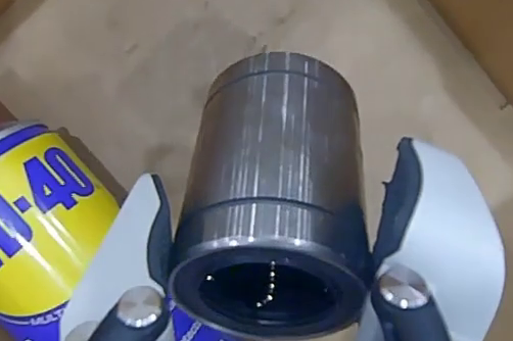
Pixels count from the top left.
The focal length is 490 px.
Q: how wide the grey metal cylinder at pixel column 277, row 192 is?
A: 4.2 cm
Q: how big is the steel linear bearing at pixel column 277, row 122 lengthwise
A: 7.3 cm
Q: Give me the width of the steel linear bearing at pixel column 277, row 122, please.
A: 4.1 cm
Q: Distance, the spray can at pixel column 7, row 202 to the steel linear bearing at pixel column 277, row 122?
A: 10.6 cm
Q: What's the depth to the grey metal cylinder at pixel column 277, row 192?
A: 10.4 cm
